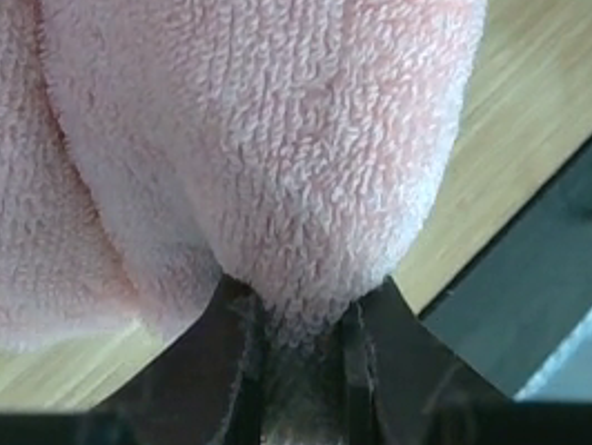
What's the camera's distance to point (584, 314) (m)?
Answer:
0.422 m.
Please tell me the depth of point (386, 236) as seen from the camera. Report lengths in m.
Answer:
0.116 m.
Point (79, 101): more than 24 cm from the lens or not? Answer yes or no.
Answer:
No.
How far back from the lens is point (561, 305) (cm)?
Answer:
39.9 cm.
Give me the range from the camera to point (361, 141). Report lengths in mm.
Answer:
110 mm.
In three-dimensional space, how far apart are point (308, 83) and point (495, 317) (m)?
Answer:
0.270 m.
